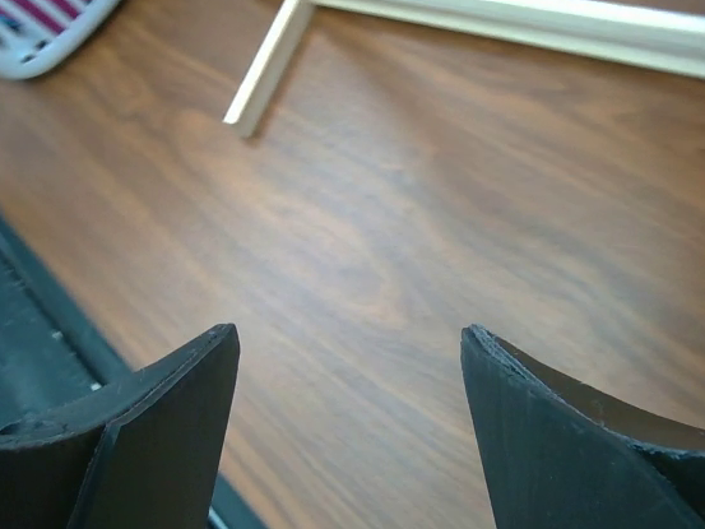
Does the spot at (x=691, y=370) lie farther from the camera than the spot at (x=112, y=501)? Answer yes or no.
Yes
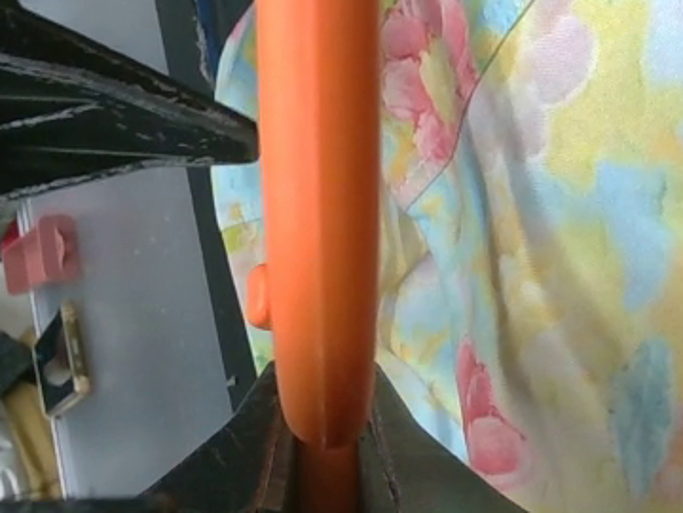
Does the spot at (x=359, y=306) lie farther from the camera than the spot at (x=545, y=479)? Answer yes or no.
No
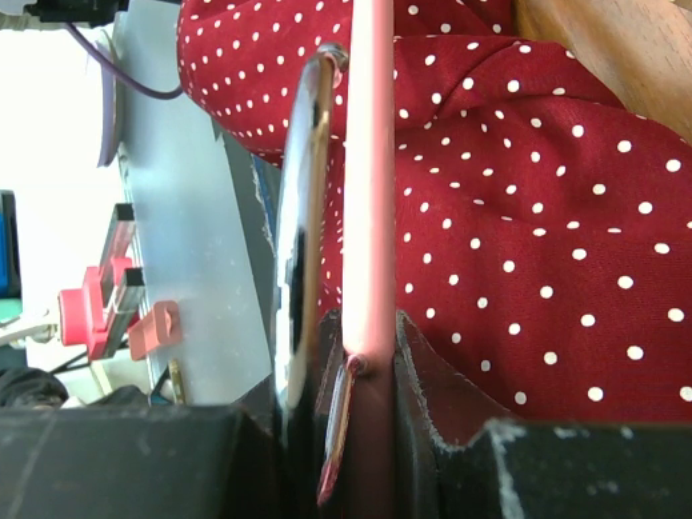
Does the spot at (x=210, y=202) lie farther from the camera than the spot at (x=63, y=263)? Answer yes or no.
No
